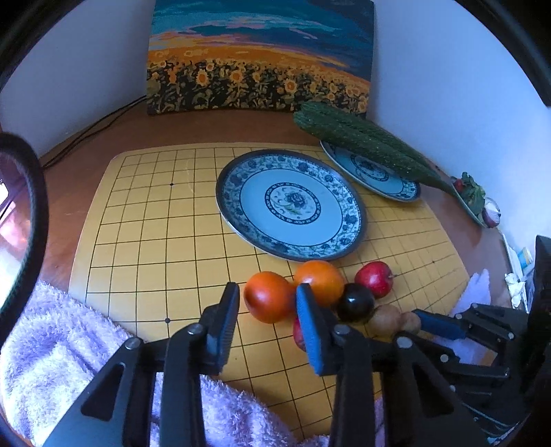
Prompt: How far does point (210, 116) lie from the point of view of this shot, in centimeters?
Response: Close to 31.3 cm.

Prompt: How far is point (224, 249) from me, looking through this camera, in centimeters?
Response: The camera is 16.3 cm from point (224, 249).

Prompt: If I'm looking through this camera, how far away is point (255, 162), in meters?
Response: That's 0.222 m.

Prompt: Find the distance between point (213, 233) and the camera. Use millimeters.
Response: I'd say 170 mm.

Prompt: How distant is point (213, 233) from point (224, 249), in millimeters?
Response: Approximately 17 mm.

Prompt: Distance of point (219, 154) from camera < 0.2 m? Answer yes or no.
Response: no

